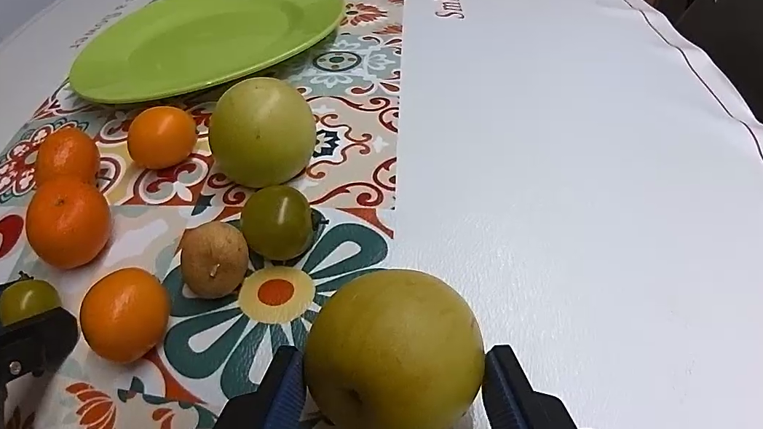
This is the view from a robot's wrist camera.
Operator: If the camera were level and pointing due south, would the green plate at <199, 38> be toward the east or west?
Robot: East.
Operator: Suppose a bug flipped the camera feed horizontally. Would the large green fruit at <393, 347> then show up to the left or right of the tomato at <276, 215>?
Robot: Left.
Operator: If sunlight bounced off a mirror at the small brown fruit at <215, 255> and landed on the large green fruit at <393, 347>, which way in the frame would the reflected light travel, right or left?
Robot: Right.
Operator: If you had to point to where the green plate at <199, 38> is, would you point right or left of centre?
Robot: Left.
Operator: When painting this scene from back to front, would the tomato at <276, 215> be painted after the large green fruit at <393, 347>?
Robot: No.
